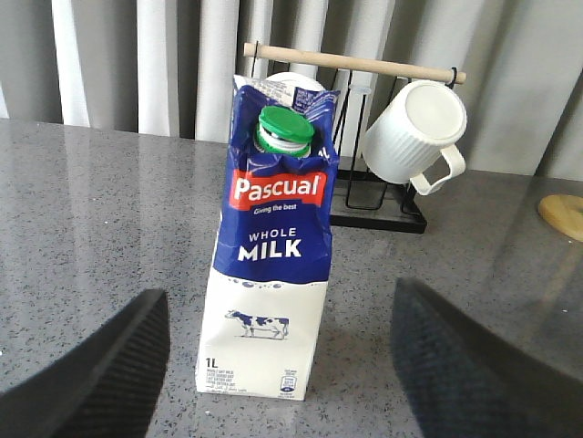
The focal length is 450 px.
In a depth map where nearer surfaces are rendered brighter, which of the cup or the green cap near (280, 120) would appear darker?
the cup
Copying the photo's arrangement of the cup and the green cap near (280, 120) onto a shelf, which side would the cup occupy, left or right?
right
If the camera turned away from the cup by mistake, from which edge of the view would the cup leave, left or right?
right
